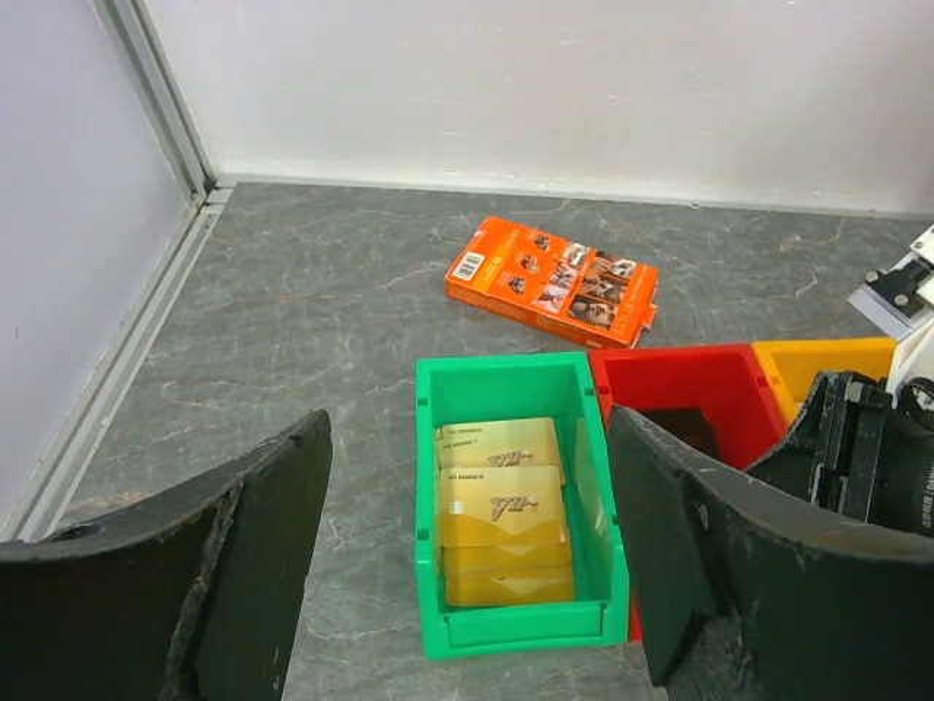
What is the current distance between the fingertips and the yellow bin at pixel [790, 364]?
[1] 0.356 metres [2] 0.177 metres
1
